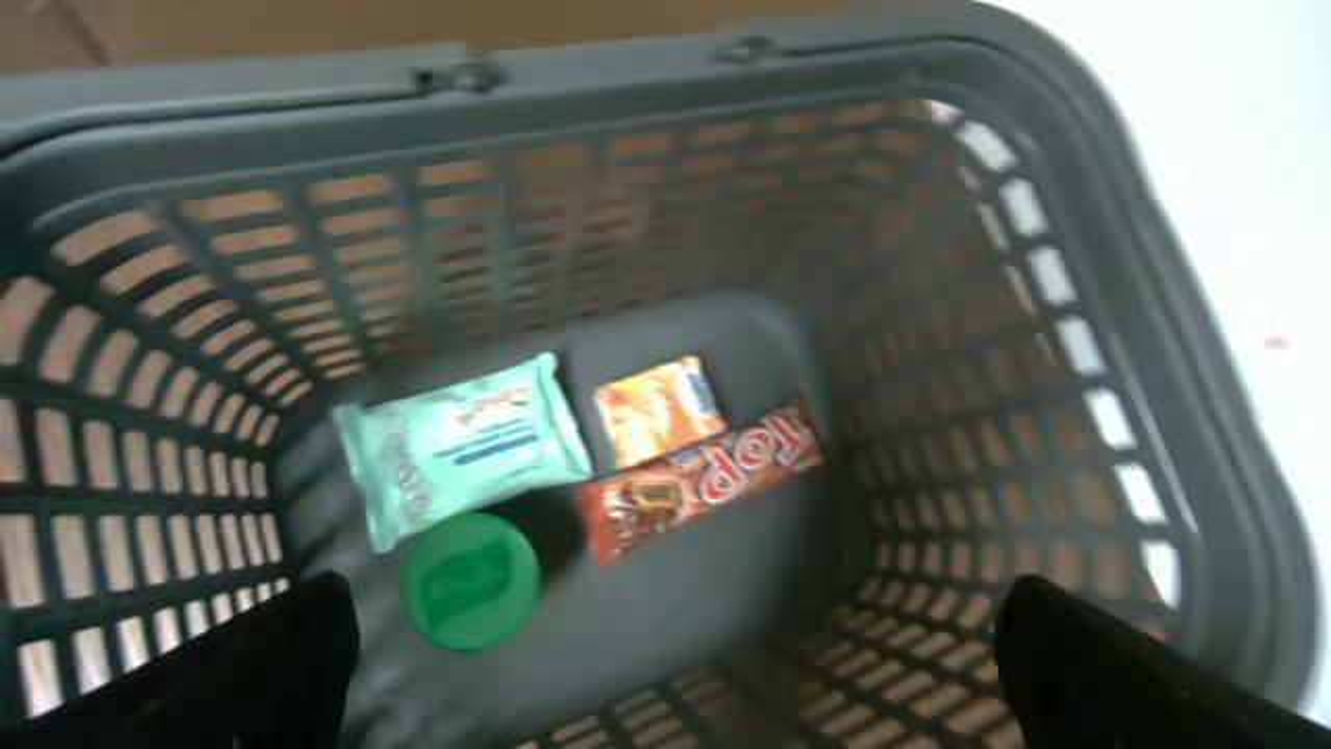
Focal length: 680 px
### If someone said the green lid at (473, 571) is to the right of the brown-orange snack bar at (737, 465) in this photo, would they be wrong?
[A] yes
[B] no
A

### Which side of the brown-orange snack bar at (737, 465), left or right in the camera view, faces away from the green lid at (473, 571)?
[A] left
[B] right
B

